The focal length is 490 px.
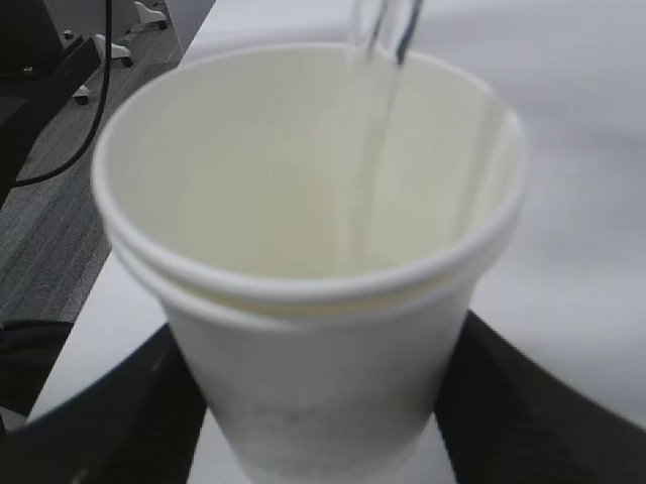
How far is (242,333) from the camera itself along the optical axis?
0.246 ft

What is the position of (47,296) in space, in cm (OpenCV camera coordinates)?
(-80.3, 21.2, 144.7)

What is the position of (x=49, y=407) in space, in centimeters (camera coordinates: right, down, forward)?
(-11.0, 7.4, 20.0)

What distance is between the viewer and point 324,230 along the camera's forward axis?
144mm

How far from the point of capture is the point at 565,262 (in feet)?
0.75

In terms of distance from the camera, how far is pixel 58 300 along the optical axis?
56.31 inches

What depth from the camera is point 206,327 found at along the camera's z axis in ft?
0.25

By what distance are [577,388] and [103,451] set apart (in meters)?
0.17

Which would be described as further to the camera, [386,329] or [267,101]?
[267,101]

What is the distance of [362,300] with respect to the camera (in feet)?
0.23

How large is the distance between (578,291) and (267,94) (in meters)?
0.17

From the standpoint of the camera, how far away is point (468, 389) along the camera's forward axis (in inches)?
3.69

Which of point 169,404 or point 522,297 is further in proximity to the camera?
point 522,297

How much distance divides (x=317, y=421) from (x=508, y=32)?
461 millimetres

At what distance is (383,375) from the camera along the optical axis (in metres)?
0.09

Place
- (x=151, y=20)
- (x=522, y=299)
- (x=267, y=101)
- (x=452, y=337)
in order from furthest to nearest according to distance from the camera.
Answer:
(x=151, y=20) > (x=522, y=299) > (x=267, y=101) > (x=452, y=337)

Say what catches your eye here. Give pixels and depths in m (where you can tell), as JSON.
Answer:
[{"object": "cup", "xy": [314, 304], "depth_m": 0.070}, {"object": "stream", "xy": [379, 141]}]

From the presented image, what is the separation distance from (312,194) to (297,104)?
26 mm
